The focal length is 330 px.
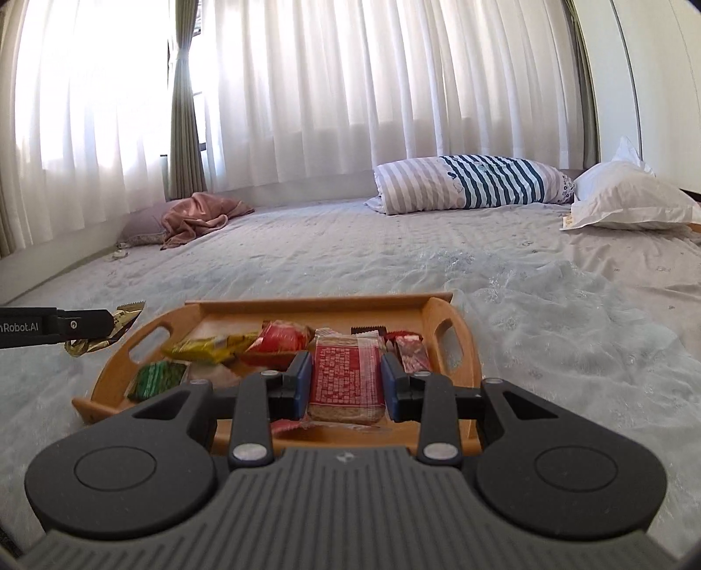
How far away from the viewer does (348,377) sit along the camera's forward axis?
13.3 centimetres

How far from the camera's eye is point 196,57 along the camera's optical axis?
4.812ft

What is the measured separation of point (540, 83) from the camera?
133.8 centimetres

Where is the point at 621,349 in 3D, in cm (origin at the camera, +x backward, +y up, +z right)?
(-25.6, -7.5, 29.7)

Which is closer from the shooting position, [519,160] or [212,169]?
[519,160]

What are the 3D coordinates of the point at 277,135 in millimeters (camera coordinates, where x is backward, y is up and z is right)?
(-1650, 795, -388)

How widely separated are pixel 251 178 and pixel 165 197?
20.03 inches

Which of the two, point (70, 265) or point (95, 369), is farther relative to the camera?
point (70, 265)

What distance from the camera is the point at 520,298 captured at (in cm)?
37.5

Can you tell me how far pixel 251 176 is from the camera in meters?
1.752

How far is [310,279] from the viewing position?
1.857 feet

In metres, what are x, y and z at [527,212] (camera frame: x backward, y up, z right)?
(-1.037, 0.245, 0.649)

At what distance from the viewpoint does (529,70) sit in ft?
4.334

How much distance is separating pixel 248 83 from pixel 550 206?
1643mm

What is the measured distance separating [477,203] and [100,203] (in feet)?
5.109

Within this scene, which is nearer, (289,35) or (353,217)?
(353,217)

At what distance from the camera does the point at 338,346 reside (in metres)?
0.148

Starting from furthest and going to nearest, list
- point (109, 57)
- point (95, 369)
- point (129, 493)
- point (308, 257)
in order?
point (109, 57) → point (308, 257) → point (95, 369) → point (129, 493)

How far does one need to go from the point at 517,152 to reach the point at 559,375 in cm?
163.6

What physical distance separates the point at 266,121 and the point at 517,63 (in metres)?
1.451

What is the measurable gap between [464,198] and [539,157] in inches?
30.24

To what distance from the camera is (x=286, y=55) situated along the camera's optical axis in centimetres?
147.4

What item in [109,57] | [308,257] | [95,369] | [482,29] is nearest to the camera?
[95,369]
